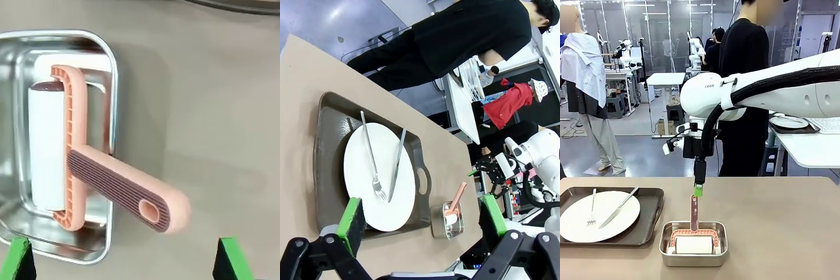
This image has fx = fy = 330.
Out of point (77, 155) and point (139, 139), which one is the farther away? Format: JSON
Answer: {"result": "point (139, 139)"}
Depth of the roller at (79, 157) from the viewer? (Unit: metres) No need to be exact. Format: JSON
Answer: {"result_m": 0.22}
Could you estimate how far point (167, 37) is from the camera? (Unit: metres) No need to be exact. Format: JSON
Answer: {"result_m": 0.25}
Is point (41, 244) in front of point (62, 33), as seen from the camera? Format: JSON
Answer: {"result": false}
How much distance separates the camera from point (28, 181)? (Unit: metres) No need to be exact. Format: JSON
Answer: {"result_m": 0.31}
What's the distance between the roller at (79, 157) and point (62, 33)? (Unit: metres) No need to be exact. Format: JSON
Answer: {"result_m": 0.09}
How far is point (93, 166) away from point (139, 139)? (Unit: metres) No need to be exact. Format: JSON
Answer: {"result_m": 0.08}
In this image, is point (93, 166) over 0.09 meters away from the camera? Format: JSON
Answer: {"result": true}
